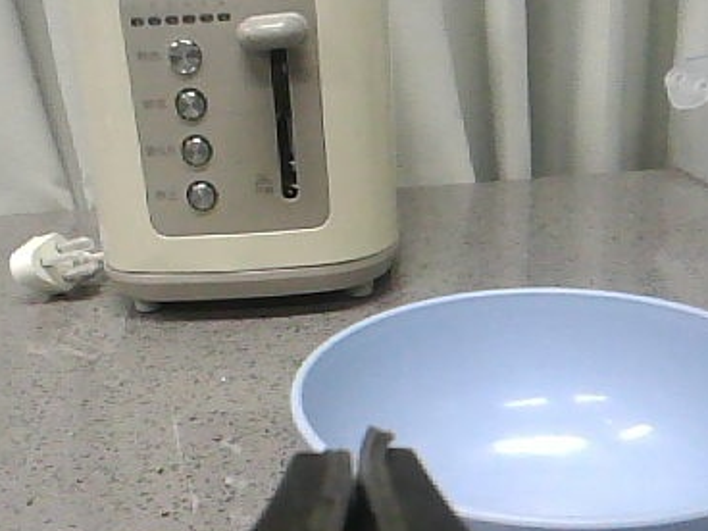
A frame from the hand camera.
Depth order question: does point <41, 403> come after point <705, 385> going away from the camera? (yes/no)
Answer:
Yes.
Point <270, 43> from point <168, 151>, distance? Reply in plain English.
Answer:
Going straight from point <270, 43> to point <168, 151> covers 7.2 centimetres.
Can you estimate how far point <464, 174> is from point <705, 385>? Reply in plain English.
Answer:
The real-world distance between point <705, 385> and point <464, 174> is approximately 43.7 centimetres.
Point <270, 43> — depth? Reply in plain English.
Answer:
Point <270, 43> is at a depth of 39.4 centimetres.
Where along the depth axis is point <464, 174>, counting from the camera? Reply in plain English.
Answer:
Looking through the camera, point <464, 174> is about 70.3 centimetres away.
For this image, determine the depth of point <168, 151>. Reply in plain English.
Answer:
Measured from the camera, point <168, 151> is 42.8 centimetres away.
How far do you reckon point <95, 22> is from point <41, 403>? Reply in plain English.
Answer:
Taking depth into account, point <95, 22> and point <41, 403> are 16.5 centimetres apart.
